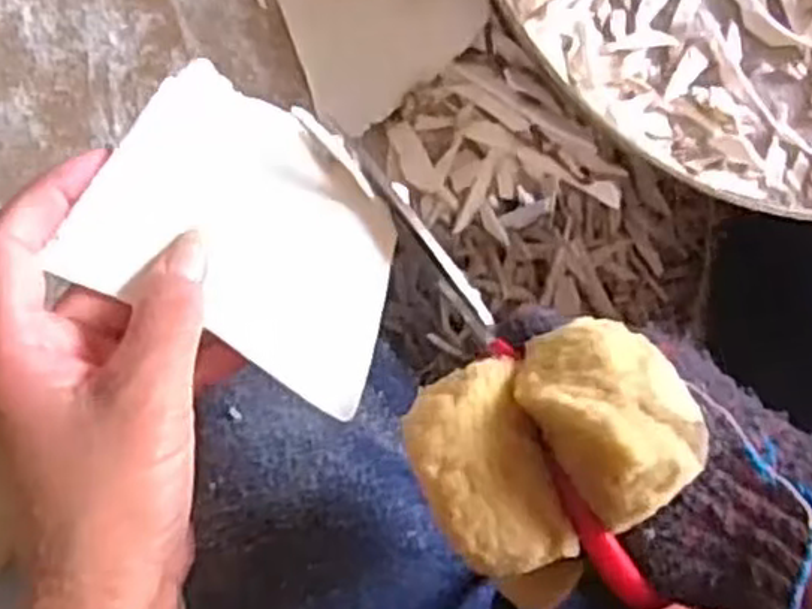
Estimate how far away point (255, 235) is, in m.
0.322
